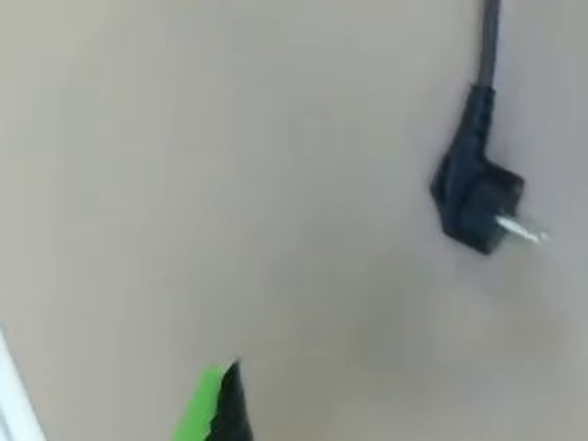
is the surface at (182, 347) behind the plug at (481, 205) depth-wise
Yes
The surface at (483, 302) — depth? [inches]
Approx. 12.9 in
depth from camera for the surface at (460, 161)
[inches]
Approx. 12.0 in
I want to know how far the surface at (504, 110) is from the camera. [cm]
Approx. 32.7 cm
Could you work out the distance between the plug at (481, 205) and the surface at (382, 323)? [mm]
Approx. 72 mm
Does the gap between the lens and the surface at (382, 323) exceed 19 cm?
Yes
